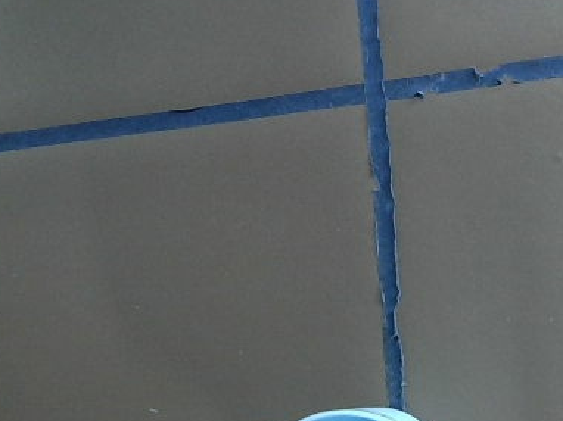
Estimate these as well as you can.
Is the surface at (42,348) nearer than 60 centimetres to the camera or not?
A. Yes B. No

A.

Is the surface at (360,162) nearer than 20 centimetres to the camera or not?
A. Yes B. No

B.

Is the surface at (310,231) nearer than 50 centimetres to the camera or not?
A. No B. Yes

B.

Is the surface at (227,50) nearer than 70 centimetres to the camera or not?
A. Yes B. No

A.

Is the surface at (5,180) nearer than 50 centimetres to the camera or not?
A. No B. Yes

B.

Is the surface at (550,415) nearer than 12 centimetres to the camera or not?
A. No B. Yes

A.

